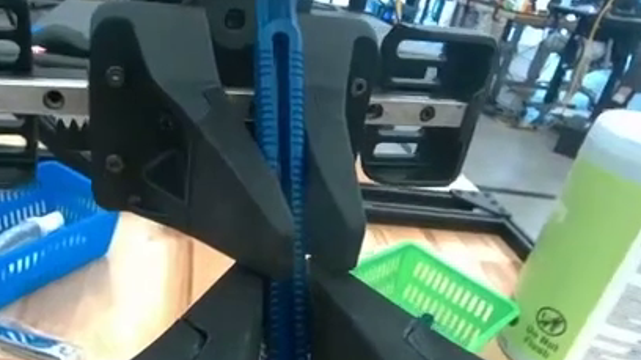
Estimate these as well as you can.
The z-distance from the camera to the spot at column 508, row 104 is 4.477 meters.
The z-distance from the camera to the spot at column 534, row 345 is 0.445 meters.
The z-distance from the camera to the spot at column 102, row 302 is 0.402 meters.
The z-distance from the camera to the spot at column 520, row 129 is 4.372 meters.
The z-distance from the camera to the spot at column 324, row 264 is 0.100 meters.
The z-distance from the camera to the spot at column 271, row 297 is 0.096 meters.
